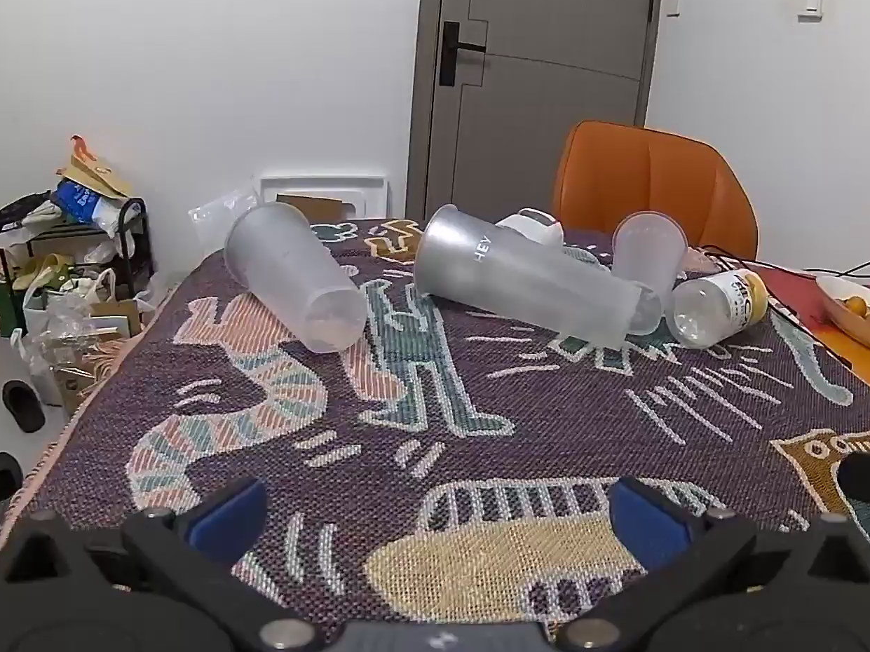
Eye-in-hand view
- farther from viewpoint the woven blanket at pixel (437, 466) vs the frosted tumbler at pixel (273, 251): The frosted tumbler
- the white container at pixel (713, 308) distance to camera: 0.402 m
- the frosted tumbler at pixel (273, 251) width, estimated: 0.063 m
